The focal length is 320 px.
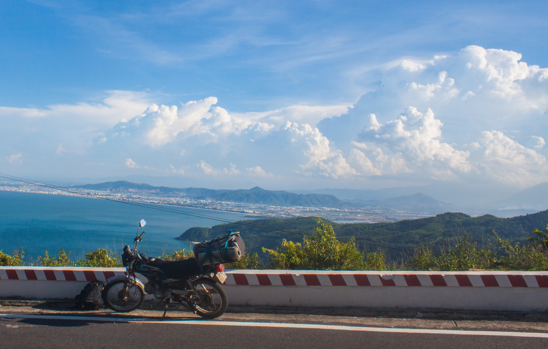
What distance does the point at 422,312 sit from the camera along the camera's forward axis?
4.77m

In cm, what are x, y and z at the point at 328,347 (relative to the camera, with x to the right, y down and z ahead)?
(64, 203, 373)

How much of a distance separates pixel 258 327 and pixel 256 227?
4917 centimetres

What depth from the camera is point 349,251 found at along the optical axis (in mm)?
7410

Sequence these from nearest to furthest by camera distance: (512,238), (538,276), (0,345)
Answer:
(0,345), (538,276), (512,238)

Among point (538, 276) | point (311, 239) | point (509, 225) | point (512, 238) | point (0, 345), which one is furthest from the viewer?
point (509, 225)

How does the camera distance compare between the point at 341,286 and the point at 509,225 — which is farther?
the point at 509,225

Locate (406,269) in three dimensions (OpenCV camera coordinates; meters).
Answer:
(2.88, 2.06, 6.89)

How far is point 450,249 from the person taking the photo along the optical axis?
286 inches

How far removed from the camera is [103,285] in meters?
5.17

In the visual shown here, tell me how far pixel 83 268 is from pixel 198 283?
228cm

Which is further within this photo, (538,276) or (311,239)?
(311,239)

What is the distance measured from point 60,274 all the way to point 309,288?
415 centimetres

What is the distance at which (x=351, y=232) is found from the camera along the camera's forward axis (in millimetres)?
43219

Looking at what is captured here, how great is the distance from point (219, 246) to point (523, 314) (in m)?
4.52

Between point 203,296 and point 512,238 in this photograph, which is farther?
point 512,238

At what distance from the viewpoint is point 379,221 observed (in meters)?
58.4

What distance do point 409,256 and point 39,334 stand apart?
8.11 m

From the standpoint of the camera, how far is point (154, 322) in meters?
4.51

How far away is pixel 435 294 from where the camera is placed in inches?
190

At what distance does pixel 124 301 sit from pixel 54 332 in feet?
3.11

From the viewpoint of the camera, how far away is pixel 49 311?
4918 millimetres

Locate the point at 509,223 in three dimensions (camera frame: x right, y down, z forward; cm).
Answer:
(2566, 537, 3456)
